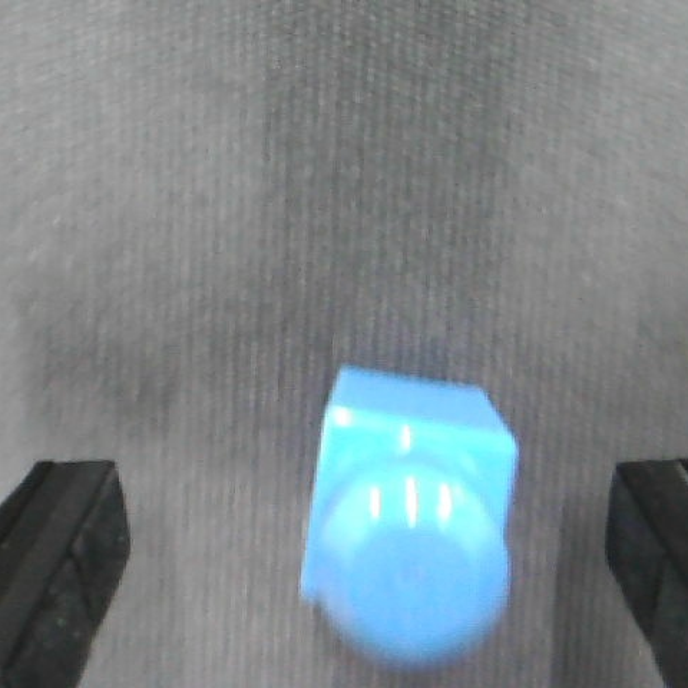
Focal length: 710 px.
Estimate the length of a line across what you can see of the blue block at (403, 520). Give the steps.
Actual size ≈ 3.0 cm
Endpoints: (311, 506), (503, 535)
Apparent size = sqrt((503 - 311)^2 + (535 - 506)^2) = 194 px
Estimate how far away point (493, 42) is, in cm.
13.7
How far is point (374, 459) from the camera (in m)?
0.106
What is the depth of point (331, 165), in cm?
14.0
